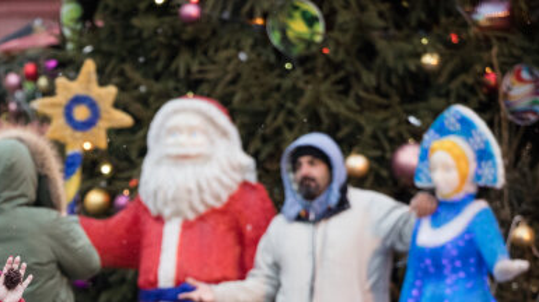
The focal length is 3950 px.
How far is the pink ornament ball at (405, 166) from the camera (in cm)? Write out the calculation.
Edge pixels: (412, 141), (403, 184)
Real span ≈ 22.1 cm
Span in the image = √((412 − 403)² + (184 − 141)²) = 44 px
Distance from the camera = focal length × real span / span in the image = 3950 × 22.1 / 44 = 1984.0 cm
